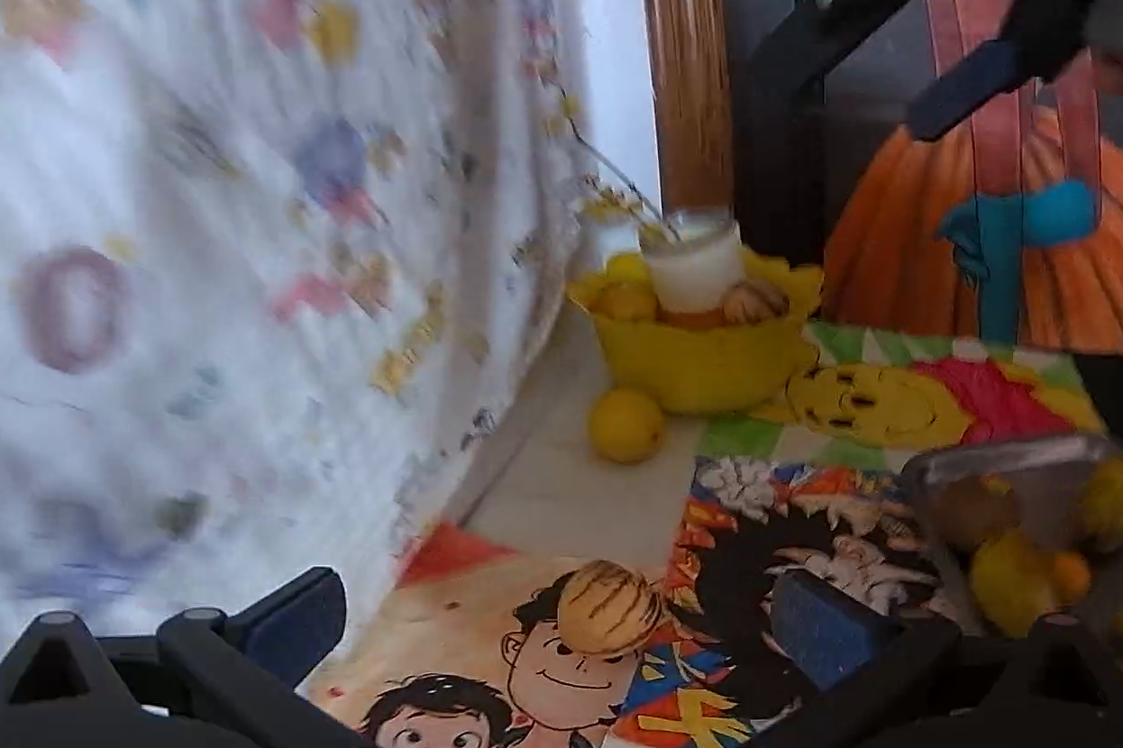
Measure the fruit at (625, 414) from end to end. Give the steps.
Actual span ≈ 5.6 cm
Opposite edges: (625, 388), (625, 463)
Span in the image = 463 − 388 = 75 px
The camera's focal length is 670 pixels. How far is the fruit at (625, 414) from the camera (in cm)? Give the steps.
Distance = focal length × actual span ÷ span in the image = 670 × 5.6 ÷ 75 = 50.0 cm
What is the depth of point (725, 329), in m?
0.472
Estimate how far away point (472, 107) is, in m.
0.391
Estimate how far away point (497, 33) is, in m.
0.398
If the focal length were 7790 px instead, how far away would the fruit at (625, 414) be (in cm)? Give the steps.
Distance = focal length × actual span ÷ span in the image = 7790 × 5.6 ÷ 75 = 581.7 cm
